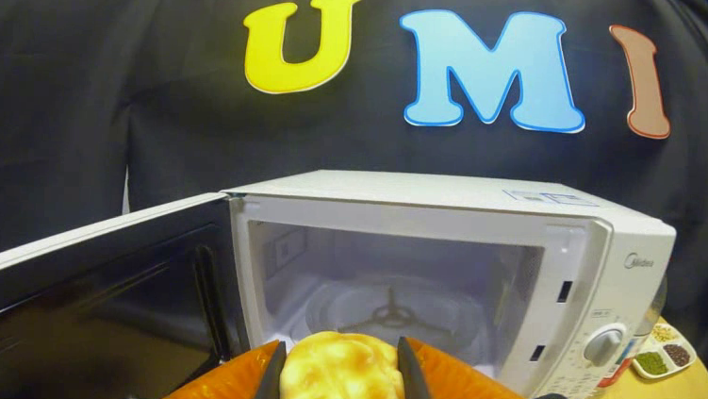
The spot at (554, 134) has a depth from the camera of 46.7 cm.
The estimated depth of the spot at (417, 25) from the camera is 52.8 cm.
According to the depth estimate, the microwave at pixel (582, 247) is 18.3 cm from the camera.
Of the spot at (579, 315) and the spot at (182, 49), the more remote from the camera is the spot at (182, 49).
